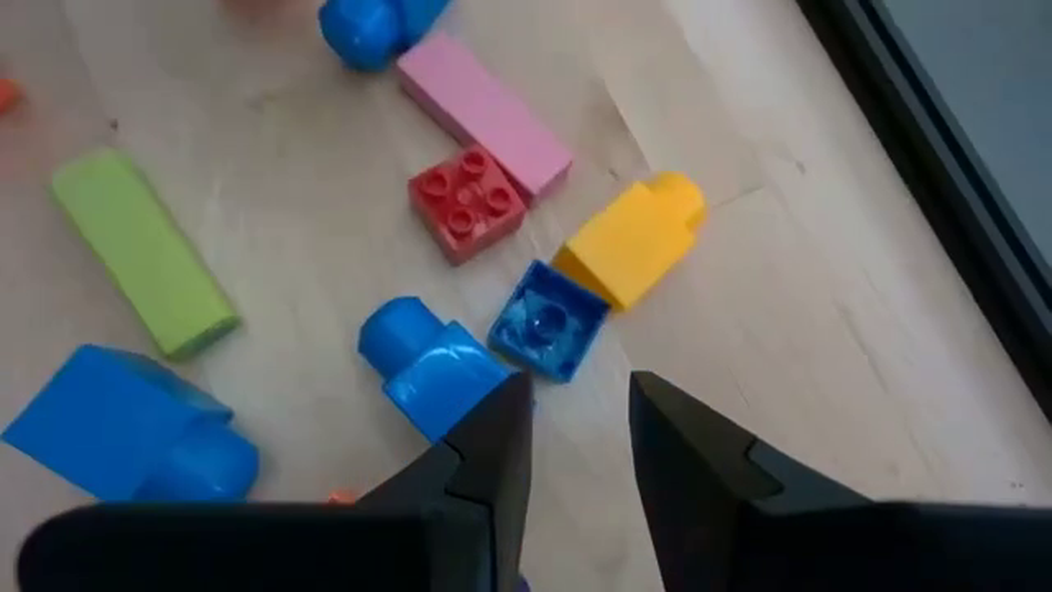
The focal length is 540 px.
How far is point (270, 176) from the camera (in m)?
0.201
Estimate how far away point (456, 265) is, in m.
0.200
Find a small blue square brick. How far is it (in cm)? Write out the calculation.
Pixel: (553, 314)
Endpoints: (509, 300), (587, 347)
Apparent span = sqrt((587 - 509)^2 + (347 - 300)^2) = 91 px
Actual span: about 3.1 cm
Distance from the camera = focal length * actual span / apparent span = 540 * 3.1 / 91 = 18.4 cm
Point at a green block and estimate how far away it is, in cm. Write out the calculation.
Pixel: (104, 191)
Endpoints: (79, 158), (208, 342)
Apparent span = sqrt((208 - 79)^2 + (342 - 158)^2) = 225 px
Actual span: about 7.7 cm
Distance from the camera = focal length * actual span / apparent span = 540 * 7.7 / 225 = 18.5 cm
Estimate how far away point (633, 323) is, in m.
0.209
